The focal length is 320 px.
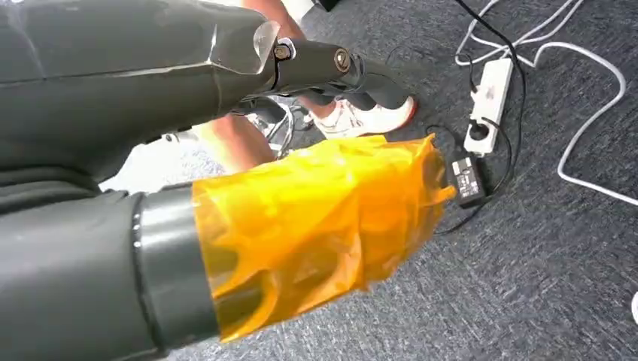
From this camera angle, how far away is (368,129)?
79.0 cm

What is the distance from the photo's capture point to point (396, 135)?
2.546 ft

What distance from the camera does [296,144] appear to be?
989 millimetres

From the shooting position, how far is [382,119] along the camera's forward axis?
765 millimetres

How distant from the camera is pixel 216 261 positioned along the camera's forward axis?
3.18 inches

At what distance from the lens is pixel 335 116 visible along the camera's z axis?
820mm

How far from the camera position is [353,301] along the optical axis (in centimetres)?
66.3
